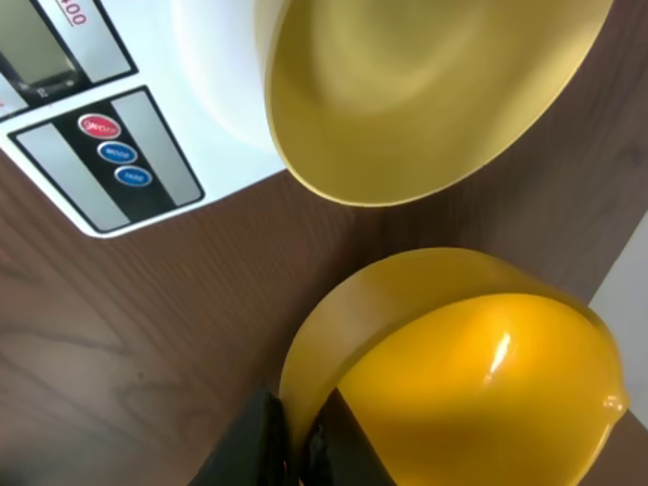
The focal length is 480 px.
Operator: Please determine whether the small yellow scoop at pixel (470, 376) is closer to the camera than the pale-yellow bowl at pixel (413, 78).
Robot: yes
Operator: how far away is pixel (155, 433) from the camera in this shot
Robot: 0.457 metres
Operator: Hey, which is nearer the camera, pixel (623, 152) or the white scale at pixel (115, 162)?
Robot: the white scale at pixel (115, 162)
Operator: Is pixel (632, 121) less than 0.27 metres out from the lens?
Robot: no
Operator: please estimate depth for pixel (528, 263)
Robot: 0.540 metres
